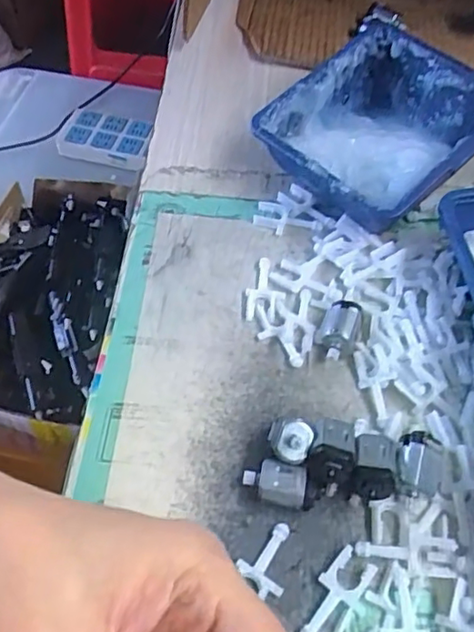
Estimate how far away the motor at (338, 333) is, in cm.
31.7
